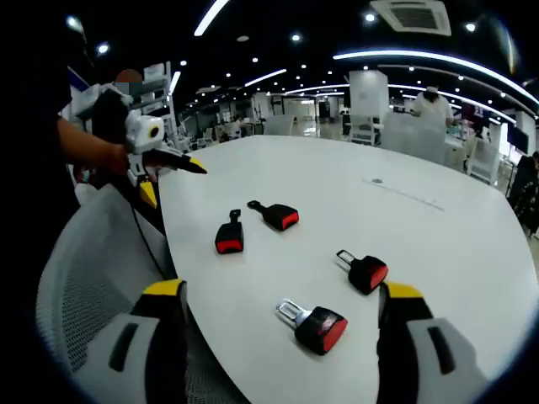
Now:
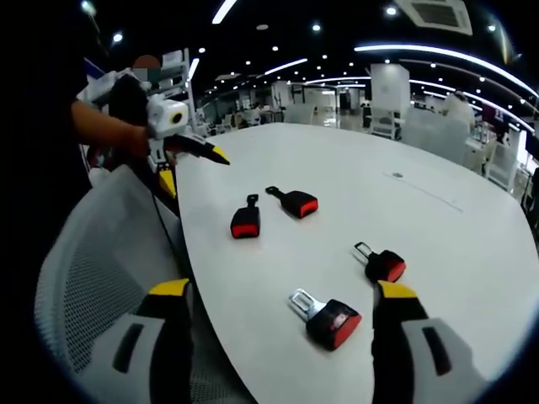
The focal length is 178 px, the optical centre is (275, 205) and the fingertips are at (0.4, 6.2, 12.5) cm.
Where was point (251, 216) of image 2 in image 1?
[234, 231]
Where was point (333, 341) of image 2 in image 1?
[323, 346]
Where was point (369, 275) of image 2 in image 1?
[352, 281]
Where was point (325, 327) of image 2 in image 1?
[313, 333]
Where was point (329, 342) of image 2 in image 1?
[319, 347]
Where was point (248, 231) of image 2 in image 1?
[232, 246]
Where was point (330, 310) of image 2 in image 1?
[316, 317]
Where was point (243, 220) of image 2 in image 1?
[227, 235]
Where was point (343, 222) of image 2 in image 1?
[324, 232]
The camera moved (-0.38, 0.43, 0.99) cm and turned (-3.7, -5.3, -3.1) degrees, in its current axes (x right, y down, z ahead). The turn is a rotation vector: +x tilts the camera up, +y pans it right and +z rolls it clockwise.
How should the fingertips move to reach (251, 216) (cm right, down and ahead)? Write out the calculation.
Match in image 1: (234, 231)
Lens distortion: small
With the camera's turn undone = (234, 231) rotated by (3.7, 5.3, 3.1) degrees = (250, 217)
Parallax in x = 250 - 251 = -1 px, too small to triangulate
Estimated depth: about 32.0 cm
Right of the camera = (x - centre x) * depth / focal length = (251 - 275) * 32.0 / 178 = -4.3 cm
Down from the camera = (y - centre y) * depth / focal length = (216 - 205) * 32.0 / 178 = 2.0 cm
From the fingertips = (right, down, depth) - fingertips = (-4.3, 2.0, 32.0) - (0.4, 6.2, 12.5) = (-4.7, -4.2, 19.5) cm
Is that point where the fingertips would close? no
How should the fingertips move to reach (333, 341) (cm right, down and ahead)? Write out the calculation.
Match in image 1: (323, 346)
Lens distortion: too large to triangulate
Estimated depth: about 13.1 cm
Right of the camera: about 5.8 cm
Down from the camera: about 13.4 cm
From the fingertips = (right, down, depth) - fingertips = (5.8, 13.4, 13.1) - (0.4, 6.2, 12.5) = (5.4, 7.2, 0.6) cm
Is that point where the fingertips would close? no
